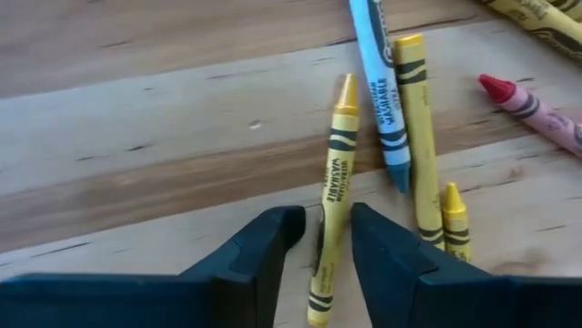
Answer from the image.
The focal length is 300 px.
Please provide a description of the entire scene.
Several crayons, including yellow, blue and pinkish-red ones, lie on a light wooden surface with visible grain and darker bands. Two black gripper fingers extend from the bottom of the view, on either side of a yellow crayon. Most of the other crayons are gathered toward the right, while the left side of the surface is largely empty.
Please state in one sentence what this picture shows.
The picture shows a dark gripper positioned around a yellow crayon on a wooden surface, with several other crayons lying nearby.
Up or down, going by the wrist camera, to point the end effector at the blue crayon near (x=382, y=87)?
Up.
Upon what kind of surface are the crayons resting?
A wooden surface
Describe the move, relative to the hand, that would put the fingertips at the yellow crayon near (x=335, y=182). Round it.
0 cm right, 2 cm up, 1 cm back.
